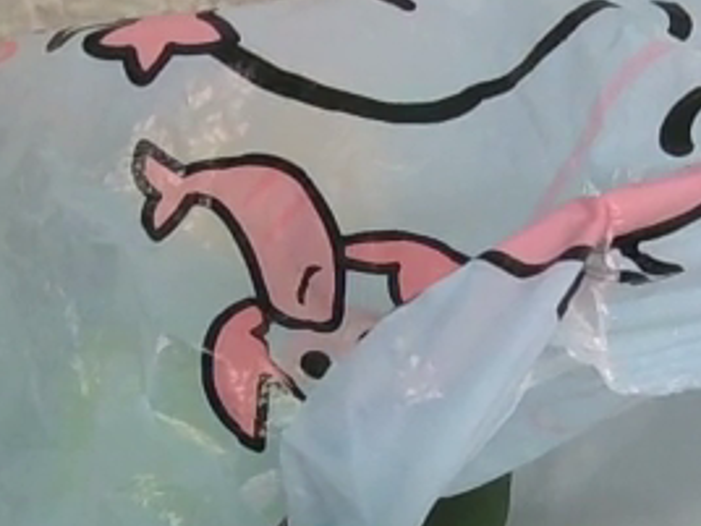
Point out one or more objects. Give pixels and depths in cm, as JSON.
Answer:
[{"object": "bag", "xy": [608, 276], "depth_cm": 12.2}]

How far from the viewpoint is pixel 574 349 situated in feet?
0.397

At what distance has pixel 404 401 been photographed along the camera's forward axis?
4.47 inches

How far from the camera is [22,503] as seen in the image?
244mm

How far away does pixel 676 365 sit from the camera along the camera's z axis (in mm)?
127
